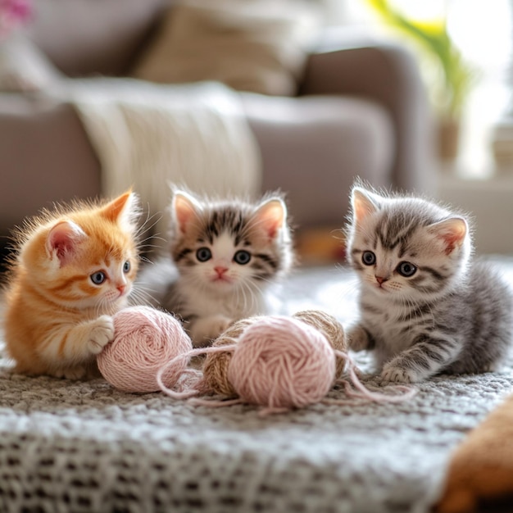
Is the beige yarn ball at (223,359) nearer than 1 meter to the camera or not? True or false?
True
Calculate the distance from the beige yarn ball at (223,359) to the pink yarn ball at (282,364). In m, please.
I'd say 0.063 meters.
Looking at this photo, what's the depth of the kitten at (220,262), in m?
Looks like 0.907 meters.
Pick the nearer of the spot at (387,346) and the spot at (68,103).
It's the spot at (387,346).
